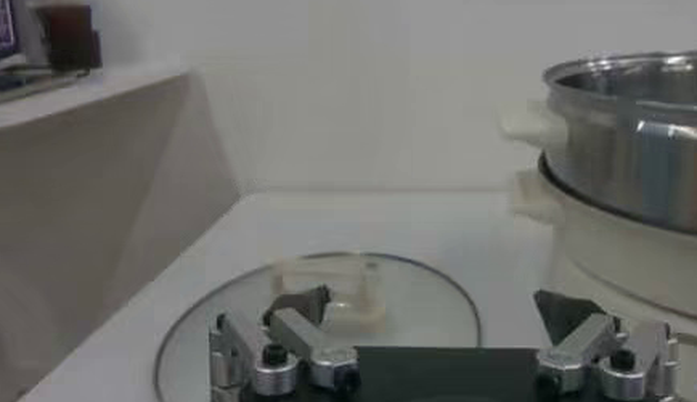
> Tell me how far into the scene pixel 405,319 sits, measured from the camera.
Approximately 20.0 inches.
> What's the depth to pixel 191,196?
Maybe 36.5 inches.
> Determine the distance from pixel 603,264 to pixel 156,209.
30.6 inches
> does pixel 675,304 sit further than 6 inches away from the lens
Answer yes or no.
yes
